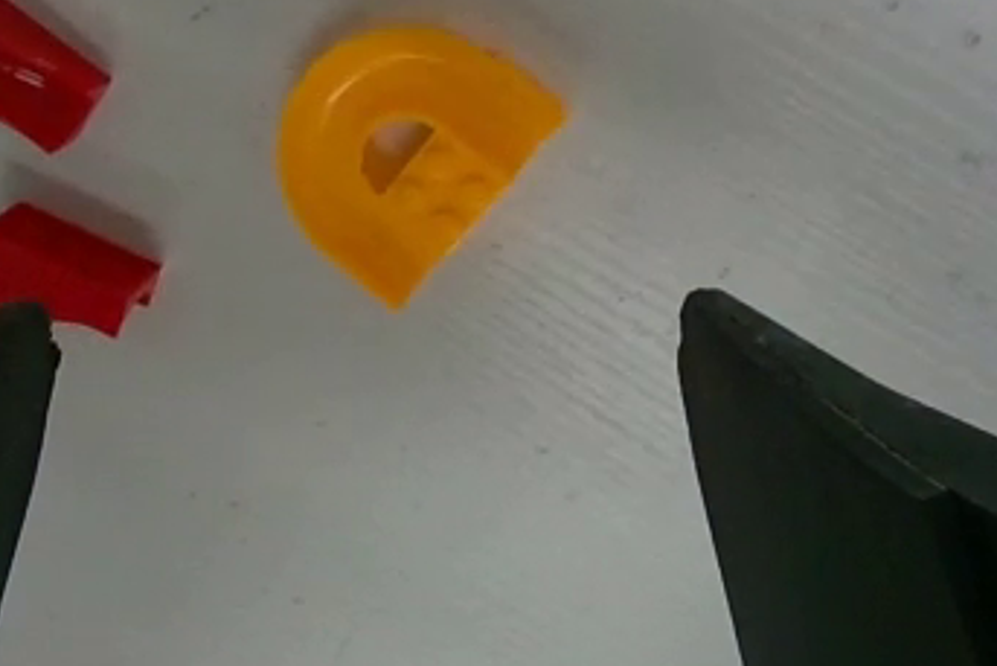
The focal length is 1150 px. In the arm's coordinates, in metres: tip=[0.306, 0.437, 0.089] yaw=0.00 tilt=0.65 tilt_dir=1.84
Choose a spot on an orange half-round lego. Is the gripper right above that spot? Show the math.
Orange half-round lego: pixel (414, 158)
Going straight down, the gripper lands at: (437, 202)
Gap right in the image ≈ -0.004 m
Gap up in the image ≈ 0.008 m
Image right, in the arm's axes = (cos(yaw), sin(yaw)) = (cos(0.00), sin(0.00)) = (1.000, 0.000)
Image up, in the arm's axes = (-sin(yaw), cos(yaw)) = (0.000, 1.000)
Move = gap right * image right + gap up * image up = -0.004 * (1.000, 0.000) + 0.008 * (0.000, 1.000) = (-0.004, 0.008) m
Target = tip + move = (0.306, 0.437) + (-0.004, 0.008) = (0.302, 0.445) m
Distance to move = sqrt((-0.004)^2 + 0.008^2) = 0.009 m
Lined up (within 0.02 m)? 0.009 < 0.02, so yes
